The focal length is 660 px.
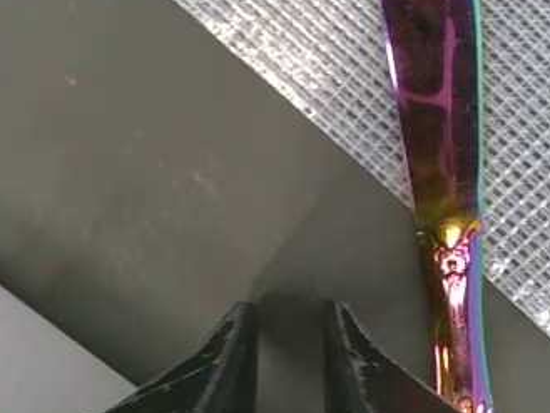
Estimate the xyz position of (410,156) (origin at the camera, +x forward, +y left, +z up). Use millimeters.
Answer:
(135, -28, 10)

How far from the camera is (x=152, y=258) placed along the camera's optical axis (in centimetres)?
15.1

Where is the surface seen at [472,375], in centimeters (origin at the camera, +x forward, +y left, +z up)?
(14.5, -4.5, -3.8)

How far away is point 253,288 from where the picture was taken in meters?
0.150

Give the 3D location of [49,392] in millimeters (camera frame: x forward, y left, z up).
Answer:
(138, 47, -39)

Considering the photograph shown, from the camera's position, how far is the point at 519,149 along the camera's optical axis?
0.441 feet

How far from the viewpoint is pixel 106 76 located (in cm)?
14.2

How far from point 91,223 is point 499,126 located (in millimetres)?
92

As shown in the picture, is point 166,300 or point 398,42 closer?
point 398,42

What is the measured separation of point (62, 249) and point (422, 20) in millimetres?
95

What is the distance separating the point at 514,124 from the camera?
13.3 centimetres

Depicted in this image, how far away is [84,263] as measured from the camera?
154mm

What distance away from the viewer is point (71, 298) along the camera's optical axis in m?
0.157

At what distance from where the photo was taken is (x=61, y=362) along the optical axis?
14.8 centimetres

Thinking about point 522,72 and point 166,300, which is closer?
point 522,72

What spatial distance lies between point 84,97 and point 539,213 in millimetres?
101

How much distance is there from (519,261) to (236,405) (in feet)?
0.260

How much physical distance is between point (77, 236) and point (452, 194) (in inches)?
3.33

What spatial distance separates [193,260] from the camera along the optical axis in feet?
0.493

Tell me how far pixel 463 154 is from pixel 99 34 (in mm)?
80
